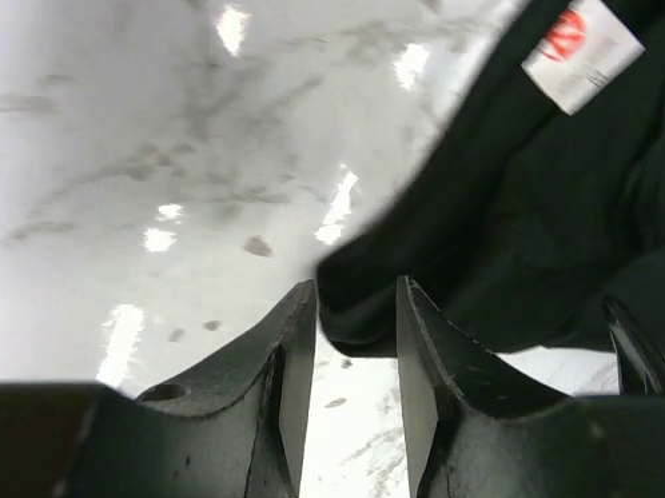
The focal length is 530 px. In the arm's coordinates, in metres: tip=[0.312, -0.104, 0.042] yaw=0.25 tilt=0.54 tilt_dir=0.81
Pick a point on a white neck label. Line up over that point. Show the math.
White neck label: pixel (586, 47)
Going straight down, the gripper lands at: (307, 232)
Offset right in the image ≈ 0.092 m
Offset up in the image ≈ 0.053 m
Image right, in the arm's axes = (cos(yaw), sin(yaw)) = (cos(0.25), sin(0.25)) = (0.969, 0.247)
Image up, in the arm's axes = (-sin(yaw), cos(yaw)) = (-0.247, 0.969)
Move = offset right · image right + offset up · image up = 0.092 · (0.969, 0.247) + 0.053 · (-0.247, 0.969) = (0.076, 0.074) m
New position = tip + move = (0.312, -0.104) + (0.076, 0.074) = (0.388, -0.030) m
Length of the move = √(0.076² + 0.074²) = 0.106 m
Lined up before moving (within 0.02 m)? 0.106 ≥ 0.02, so no
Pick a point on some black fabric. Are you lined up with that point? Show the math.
Black fabric: pixel (540, 210)
Going straight down, the gripper lands at: (307, 232)
Offset right in the image ≈ 0.095 m
Offset up in the image ≈ -0.014 m, after correcting for the viewing angle (in raw pixels, the point is above the landing spot)
Image right, in the arm's axes = (cos(yaw), sin(yaw)) = (cos(0.25), sin(0.25)) = (0.969, 0.247)
Image up, in the arm's axes = (-sin(yaw), cos(yaw)) = (-0.247, 0.969)
Move = offset right · image right + offset up · image up = 0.095 · (0.969, 0.247) + (-0.014) · (-0.247, 0.969) = (0.096, 0.010) m
New position = tip + move = (0.312, -0.104) + (0.096, 0.010) = (0.408, -0.094) m
Length of the move = √(0.096² + 0.010²) = 0.097 m
Lined up (within 0.02 m)? 0.097 ≥ 0.02, so no
